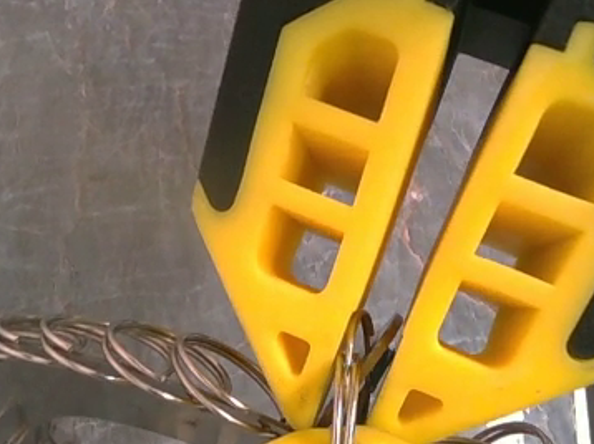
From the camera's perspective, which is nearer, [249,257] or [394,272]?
[249,257]

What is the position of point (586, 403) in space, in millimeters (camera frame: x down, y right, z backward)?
(79, 126, -277)

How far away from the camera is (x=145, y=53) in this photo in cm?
36.2

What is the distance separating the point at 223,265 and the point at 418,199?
244 mm

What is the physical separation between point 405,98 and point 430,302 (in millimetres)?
27

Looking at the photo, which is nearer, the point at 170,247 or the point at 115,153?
the point at 170,247

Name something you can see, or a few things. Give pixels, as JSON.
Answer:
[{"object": "keyring", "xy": [347, 401]}]

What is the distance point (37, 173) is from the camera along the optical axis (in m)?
0.314

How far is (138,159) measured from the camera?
323 millimetres

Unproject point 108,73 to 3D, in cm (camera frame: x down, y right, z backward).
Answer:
(-7.9, -10.0, -35.1)

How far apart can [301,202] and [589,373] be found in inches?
1.71

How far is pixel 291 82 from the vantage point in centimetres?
8.4

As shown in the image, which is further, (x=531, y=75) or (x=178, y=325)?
(x=178, y=325)

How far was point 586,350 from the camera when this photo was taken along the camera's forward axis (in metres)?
0.080

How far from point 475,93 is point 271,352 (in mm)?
307

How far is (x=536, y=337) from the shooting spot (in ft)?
0.268

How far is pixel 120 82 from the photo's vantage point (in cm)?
34.9

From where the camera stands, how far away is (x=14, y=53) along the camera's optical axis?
35.3cm
